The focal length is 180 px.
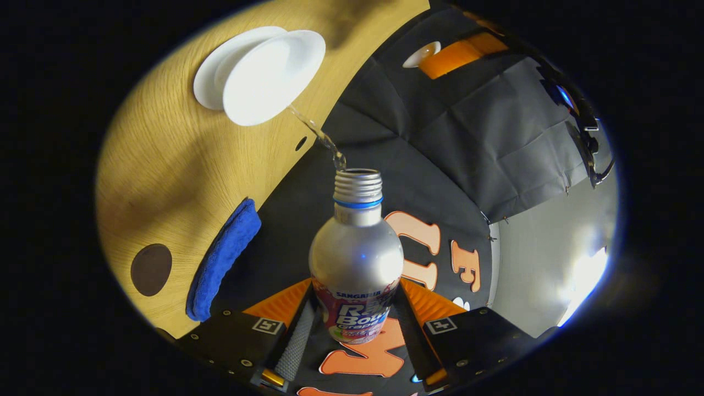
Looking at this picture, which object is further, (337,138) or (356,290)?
(337,138)

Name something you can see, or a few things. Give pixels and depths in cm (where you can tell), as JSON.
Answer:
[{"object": "teacup", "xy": [273, 78]}, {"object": "silver water bottle", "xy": [356, 258]}, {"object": "cloth", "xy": [223, 258], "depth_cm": 23.0}, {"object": "coaster", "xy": [151, 269]}]

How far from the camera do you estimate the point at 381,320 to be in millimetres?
111

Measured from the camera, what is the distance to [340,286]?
8.5 centimetres

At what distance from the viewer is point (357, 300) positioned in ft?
0.284

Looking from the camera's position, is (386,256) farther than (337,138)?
No

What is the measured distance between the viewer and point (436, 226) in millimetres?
715

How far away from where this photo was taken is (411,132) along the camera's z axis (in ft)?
2.325

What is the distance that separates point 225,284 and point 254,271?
10.1 cm

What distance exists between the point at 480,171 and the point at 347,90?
811 millimetres

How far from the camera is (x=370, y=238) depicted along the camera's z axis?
0.090 meters

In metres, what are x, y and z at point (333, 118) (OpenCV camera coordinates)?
(-0.081, -0.384, 0.630)

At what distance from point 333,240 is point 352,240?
0.035ft

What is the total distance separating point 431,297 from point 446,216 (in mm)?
798

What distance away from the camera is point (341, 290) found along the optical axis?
8.5 cm

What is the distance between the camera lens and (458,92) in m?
0.588

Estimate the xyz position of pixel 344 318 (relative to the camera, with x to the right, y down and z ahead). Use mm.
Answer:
(-7, 92, 97)

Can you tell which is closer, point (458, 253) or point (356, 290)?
point (356, 290)
